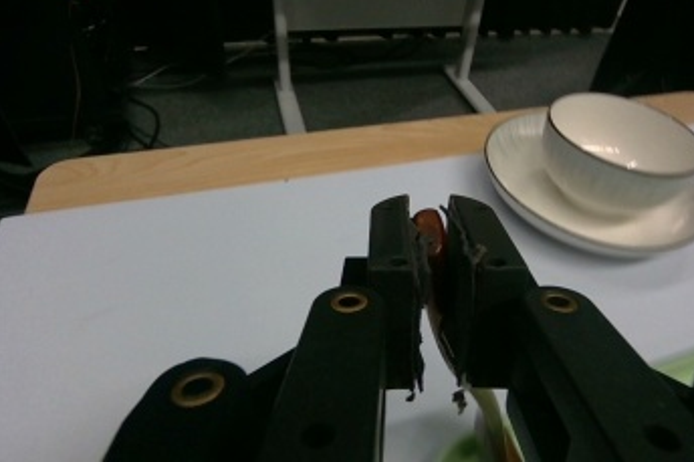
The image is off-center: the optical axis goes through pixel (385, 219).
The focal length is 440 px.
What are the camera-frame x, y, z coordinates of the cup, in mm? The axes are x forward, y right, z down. (350, 211, -52)
